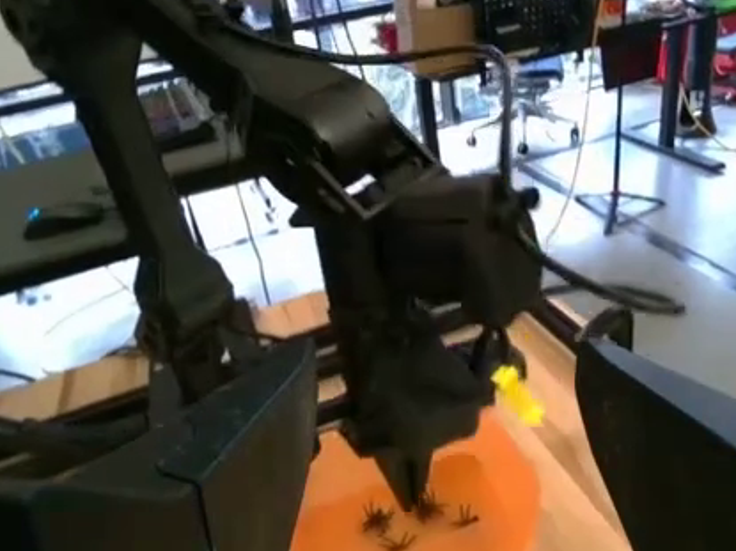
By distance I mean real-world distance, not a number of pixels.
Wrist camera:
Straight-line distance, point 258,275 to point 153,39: 224 cm.
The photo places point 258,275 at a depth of 258 cm.
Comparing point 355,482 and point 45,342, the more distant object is point 45,342.
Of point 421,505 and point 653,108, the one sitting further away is point 653,108.
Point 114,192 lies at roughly 49 cm from the camera.
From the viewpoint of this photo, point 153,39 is 37 cm away.
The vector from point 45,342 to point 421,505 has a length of 241 cm.
